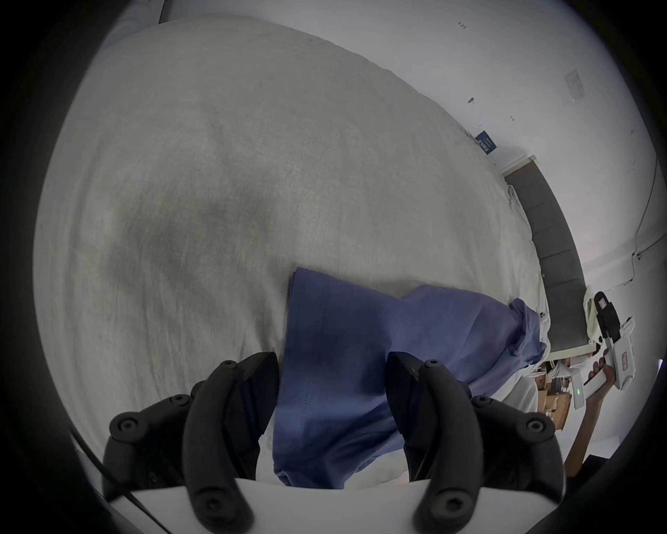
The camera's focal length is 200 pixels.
Farther one, point (352,306) or point (390,201)? Point (390,201)
Farther one, point (209,372) or point (374,230)? Point (374,230)
Farther one, point (196,372) or point (364,435)? Point (364,435)
i need the depth for point (235,145)
Roughly is fine. Say it as you would aloud. Thirteen centimetres
